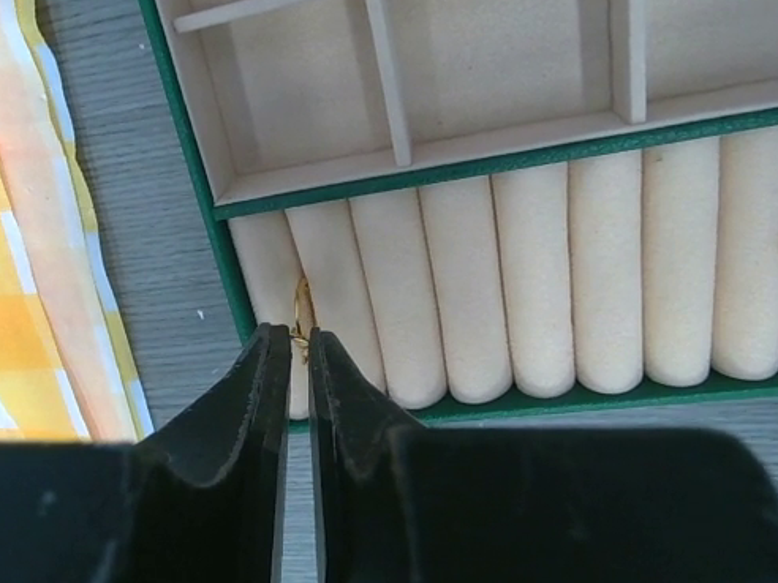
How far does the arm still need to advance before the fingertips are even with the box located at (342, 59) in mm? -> Estimated 56 millimetres.
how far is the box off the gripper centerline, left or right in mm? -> Something like 12 millimetres right.
